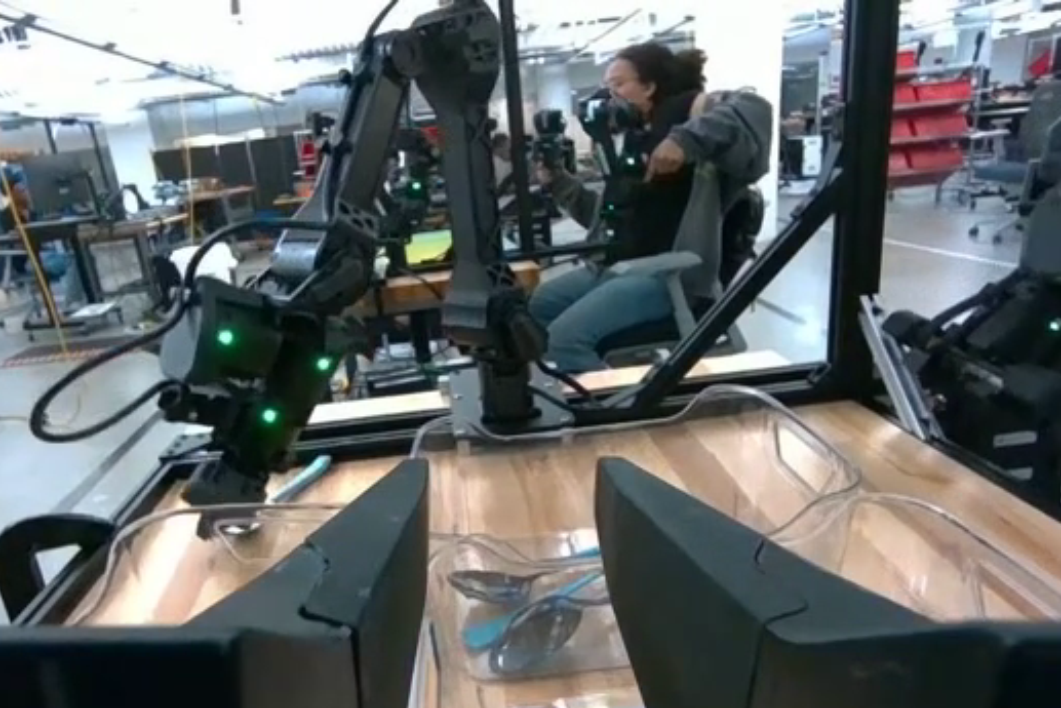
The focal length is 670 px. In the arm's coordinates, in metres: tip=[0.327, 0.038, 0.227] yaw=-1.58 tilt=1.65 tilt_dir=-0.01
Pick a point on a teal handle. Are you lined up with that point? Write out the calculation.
Teal handle: at (483, 635)
Going straight down, the gripper lands: below the picture
Error right in the picture ≈ -0.025 m
Error up in the picture ≈ 0.268 m
Picture right, in the arm's axes = (cos(yaw), sin(yaw)) = (cos(-1.58), sin(-1.58)) = (-0.009, -1.000)
Picture up, in the arm's axes = (-sin(yaw), cos(yaw)) = (1.000, -0.009)
Move = error right × picture right + error up × picture up = -0.025 × (-0.009, -1.000) + 0.268 × (1.000, -0.009) = (0.268, 0.023) m
Goal = tip + move = (0.327, 0.038) + (0.268, 0.023) = (0.595, 0.061) m
Distance to move = √(0.268² + 0.023²) = 0.269 m
Lined up (within 0.02 m)? 0.269 ≥ 0.02, so no
